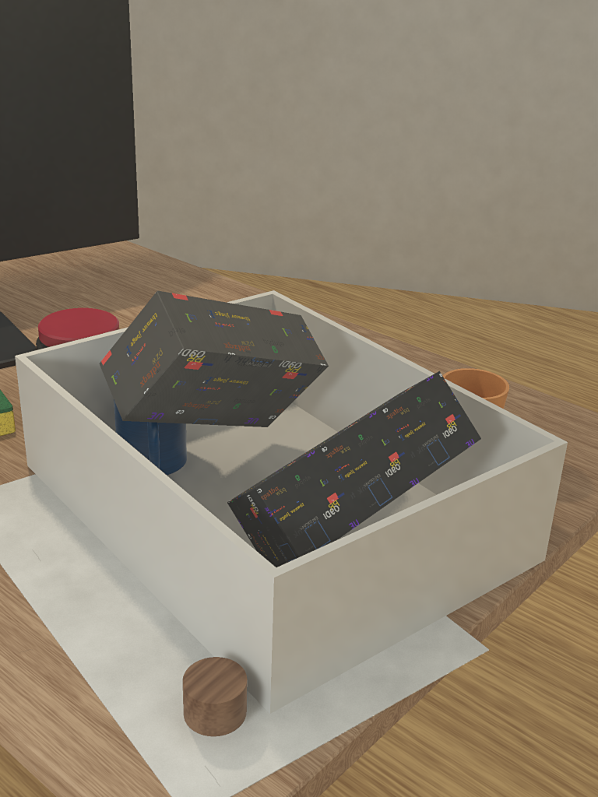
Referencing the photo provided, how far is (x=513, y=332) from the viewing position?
3.119 meters

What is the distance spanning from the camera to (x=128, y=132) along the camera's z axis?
1.190 metres

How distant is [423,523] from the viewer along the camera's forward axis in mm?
702

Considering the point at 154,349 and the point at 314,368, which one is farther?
the point at 314,368

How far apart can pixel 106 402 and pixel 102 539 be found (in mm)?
176

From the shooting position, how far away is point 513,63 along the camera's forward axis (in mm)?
3001

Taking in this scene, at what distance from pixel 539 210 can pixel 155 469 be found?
2.707 m

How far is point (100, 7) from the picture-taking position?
110.8 centimetres

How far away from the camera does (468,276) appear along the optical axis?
334.4cm

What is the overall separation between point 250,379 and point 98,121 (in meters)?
0.481

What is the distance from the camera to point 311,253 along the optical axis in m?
3.430

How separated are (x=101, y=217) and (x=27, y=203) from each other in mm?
98

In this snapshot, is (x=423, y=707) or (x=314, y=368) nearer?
(x=314, y=368)

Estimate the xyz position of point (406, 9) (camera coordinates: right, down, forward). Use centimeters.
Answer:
(33.3, -121.1, 299.8)

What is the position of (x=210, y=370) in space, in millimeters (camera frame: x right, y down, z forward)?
(-75, -24, 818)

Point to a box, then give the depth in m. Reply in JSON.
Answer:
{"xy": [354, 472], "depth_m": 0.736}

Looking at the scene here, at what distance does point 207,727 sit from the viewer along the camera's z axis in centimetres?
65.1

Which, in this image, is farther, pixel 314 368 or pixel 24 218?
pixel 24 218
